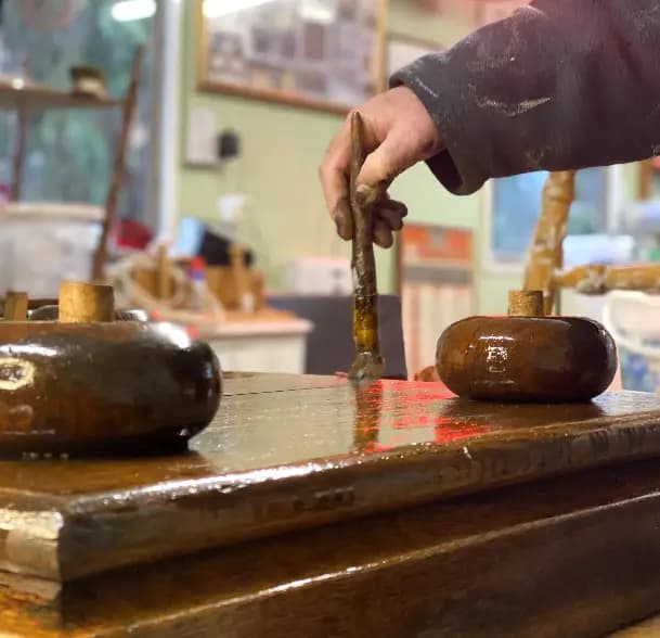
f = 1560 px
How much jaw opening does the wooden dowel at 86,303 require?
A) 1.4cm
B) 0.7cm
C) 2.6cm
C

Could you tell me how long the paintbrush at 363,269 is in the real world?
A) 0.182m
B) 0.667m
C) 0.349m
A

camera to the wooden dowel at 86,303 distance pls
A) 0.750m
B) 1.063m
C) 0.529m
A

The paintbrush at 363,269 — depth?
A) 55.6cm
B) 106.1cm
B

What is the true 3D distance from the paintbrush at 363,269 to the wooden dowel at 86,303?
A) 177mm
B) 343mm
B

